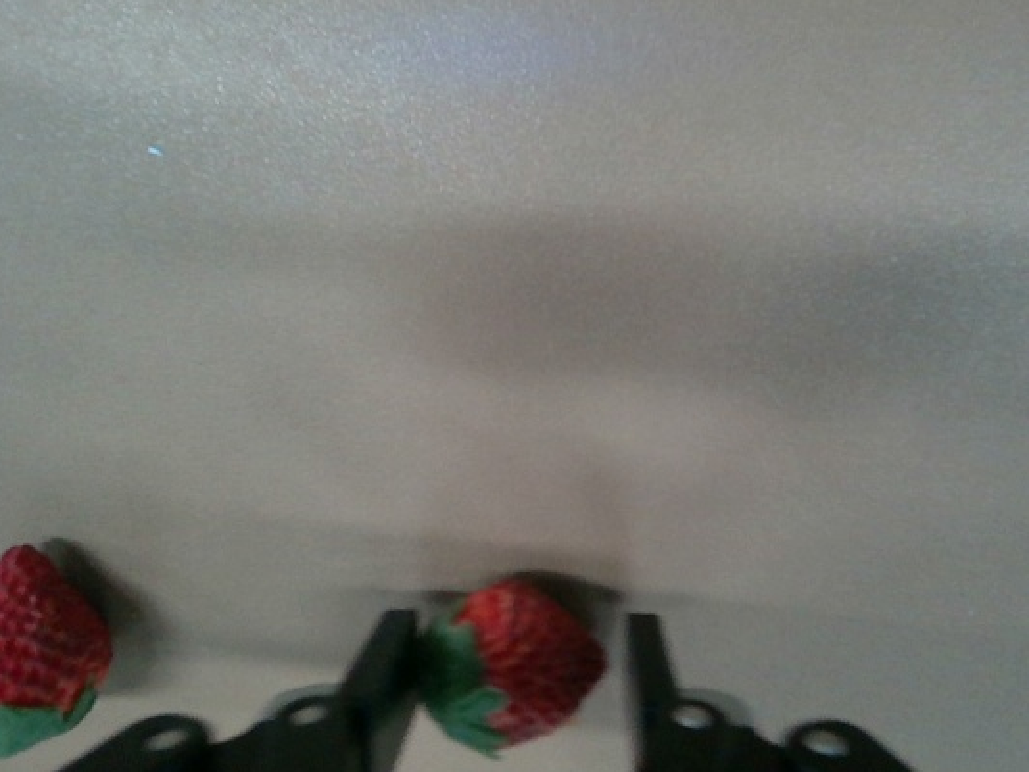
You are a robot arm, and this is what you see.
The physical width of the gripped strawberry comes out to 32 millimetres.
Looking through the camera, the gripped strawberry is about 138 millimetres away.
